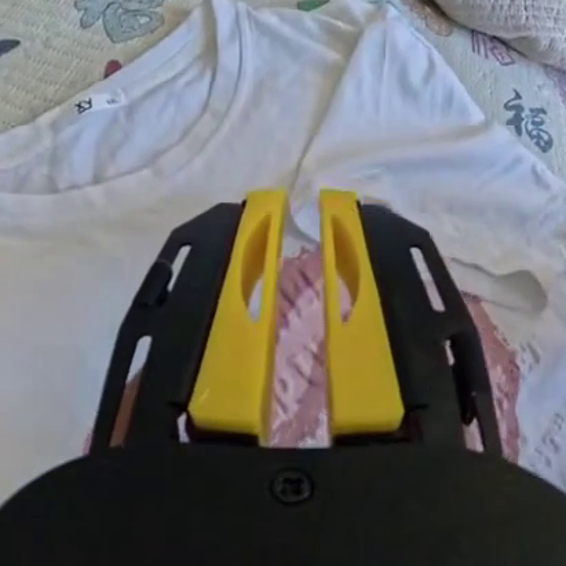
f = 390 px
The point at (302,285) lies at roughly 8.7 in from the camera.
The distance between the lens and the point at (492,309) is 9.4 in.
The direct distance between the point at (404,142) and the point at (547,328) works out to 6.8 in.
